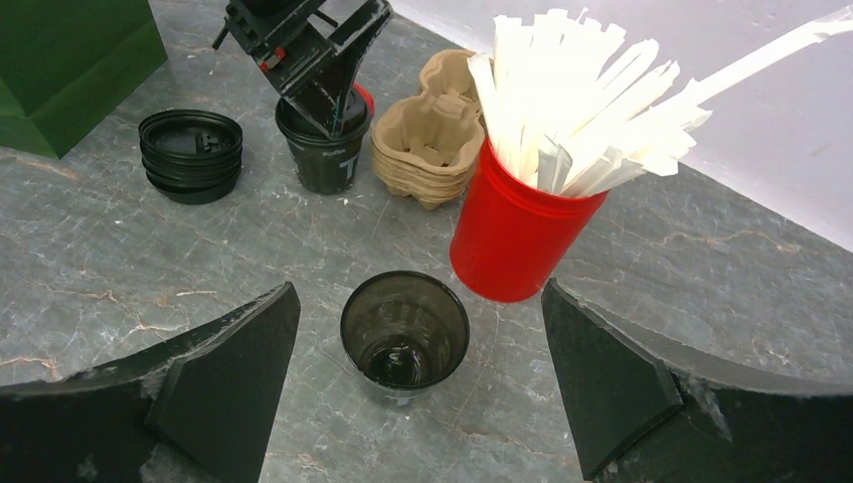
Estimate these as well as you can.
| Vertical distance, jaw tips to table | 24 centimetres. |
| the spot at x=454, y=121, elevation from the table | 7 centimetres. |
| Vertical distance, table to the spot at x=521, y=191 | 14 centimetres. |
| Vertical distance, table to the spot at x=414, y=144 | 4 centimetres. |
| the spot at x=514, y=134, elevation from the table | 16 centimetres. |
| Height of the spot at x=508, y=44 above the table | 21 centimetres. |
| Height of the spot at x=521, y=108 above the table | 18 centimetres. |
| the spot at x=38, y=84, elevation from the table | 7 centimetres. |
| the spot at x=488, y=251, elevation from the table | 7 centimetres. |
